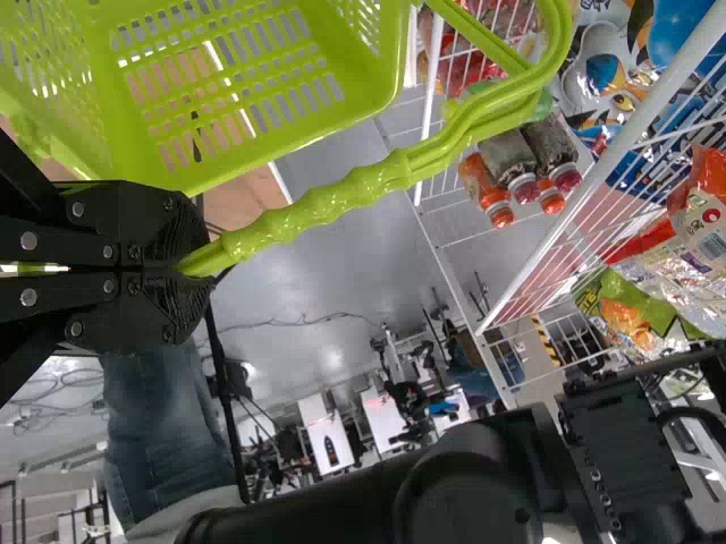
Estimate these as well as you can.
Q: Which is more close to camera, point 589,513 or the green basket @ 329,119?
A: The nearer one is point 589,513.
